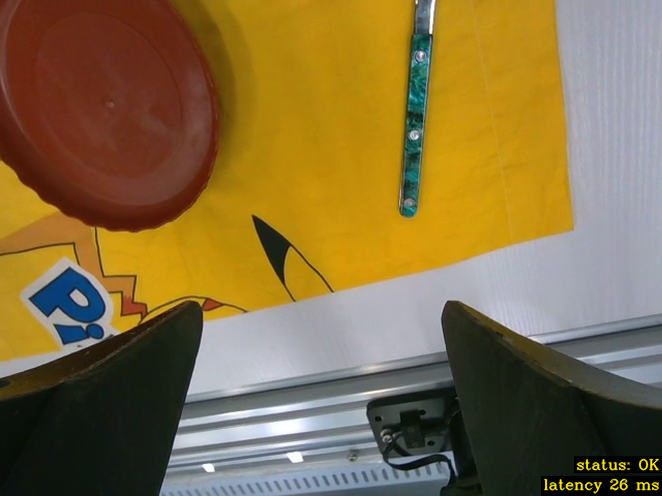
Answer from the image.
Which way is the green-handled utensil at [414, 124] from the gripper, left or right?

Pretty sure it's right.

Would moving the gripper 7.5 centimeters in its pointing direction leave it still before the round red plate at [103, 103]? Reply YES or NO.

YES

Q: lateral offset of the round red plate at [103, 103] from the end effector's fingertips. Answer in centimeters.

It's 15.0 centimeters left.

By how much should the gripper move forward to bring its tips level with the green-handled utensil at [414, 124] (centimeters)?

14.5 centimeters in the pointing direction.

